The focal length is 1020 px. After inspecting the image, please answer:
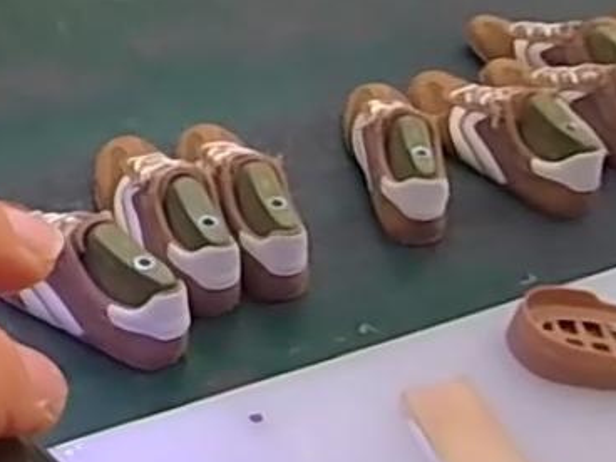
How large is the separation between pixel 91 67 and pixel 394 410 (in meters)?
0.645

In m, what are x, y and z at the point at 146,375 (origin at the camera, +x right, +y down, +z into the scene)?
(-0.129, 0.117, 0.811)

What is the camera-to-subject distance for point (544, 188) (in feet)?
3.504

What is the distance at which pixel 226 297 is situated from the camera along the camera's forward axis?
0.864 meters

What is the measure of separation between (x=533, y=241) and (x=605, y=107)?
0.598 ft

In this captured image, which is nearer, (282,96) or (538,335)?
(538,335)

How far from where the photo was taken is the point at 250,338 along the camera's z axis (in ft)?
2.856

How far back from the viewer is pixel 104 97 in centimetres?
115.7

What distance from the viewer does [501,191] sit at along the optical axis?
1074 millimetres

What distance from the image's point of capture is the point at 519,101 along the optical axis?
3.532ft

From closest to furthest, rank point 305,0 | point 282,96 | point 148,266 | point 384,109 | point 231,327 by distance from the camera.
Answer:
1. point 148,266
2. point 231,327
3. point 384,109
4. point 282,96
5. point 305,0

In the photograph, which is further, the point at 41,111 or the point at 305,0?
the point at 305,0

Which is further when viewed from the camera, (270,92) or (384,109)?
(270,92)

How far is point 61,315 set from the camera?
81.1cm

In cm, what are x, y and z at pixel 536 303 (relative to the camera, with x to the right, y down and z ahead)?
(17.0, 5.5, 82.8)

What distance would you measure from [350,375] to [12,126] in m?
0.496

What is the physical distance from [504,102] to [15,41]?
0.576 meters

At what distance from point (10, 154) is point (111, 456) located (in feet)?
1.434

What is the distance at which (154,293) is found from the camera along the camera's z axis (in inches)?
30.61

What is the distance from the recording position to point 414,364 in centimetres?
79.6

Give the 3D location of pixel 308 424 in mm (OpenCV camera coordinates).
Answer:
(-1, 135, 730)

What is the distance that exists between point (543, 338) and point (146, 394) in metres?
0.297

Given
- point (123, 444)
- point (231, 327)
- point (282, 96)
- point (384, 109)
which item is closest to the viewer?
point (123, 444)
